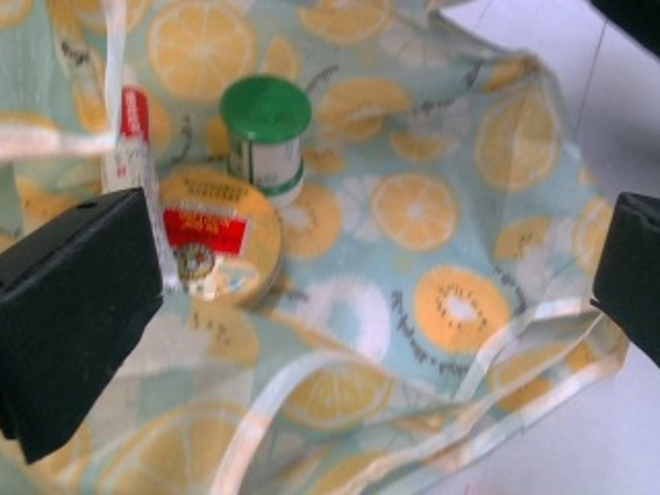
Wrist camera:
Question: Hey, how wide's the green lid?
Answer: 38 millimetres

